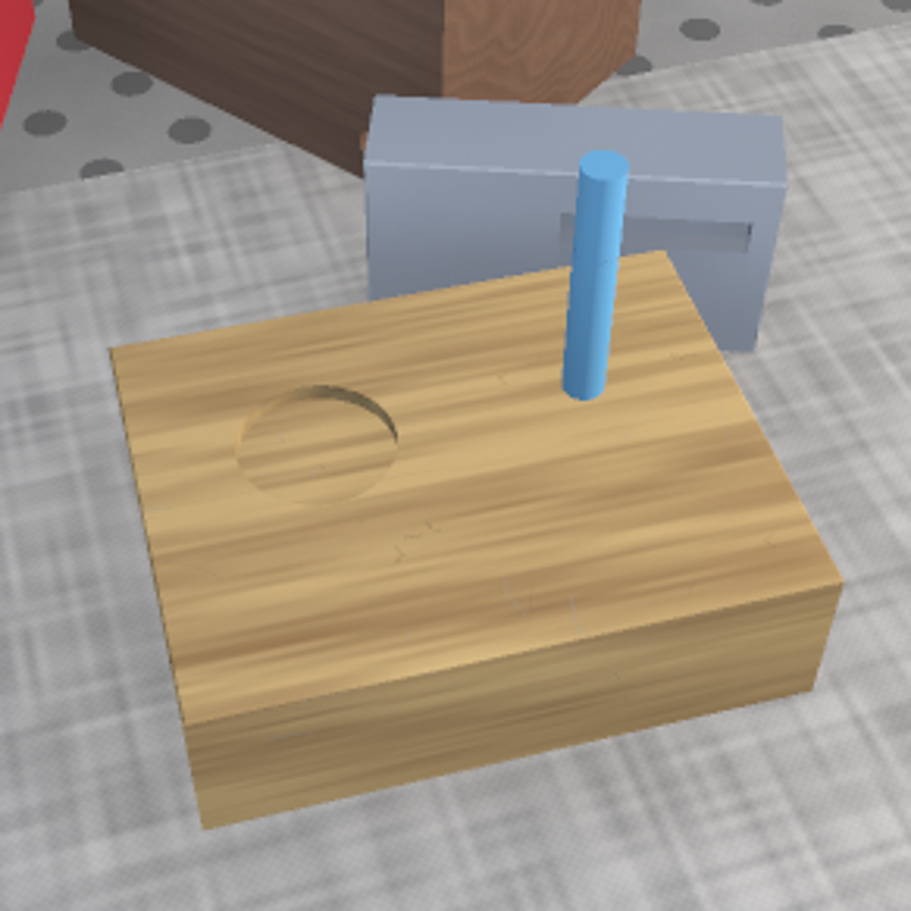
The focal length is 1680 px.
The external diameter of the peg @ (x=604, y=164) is 7 millimeters.
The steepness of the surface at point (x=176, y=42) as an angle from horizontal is 90 deg.
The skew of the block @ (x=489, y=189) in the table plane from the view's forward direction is 87 deg.
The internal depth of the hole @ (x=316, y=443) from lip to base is 3 millimeters.
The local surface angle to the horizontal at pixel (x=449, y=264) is 90 deg.
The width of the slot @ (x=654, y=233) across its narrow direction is 7 millimeters.
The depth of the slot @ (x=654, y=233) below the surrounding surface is 4 millimeters.
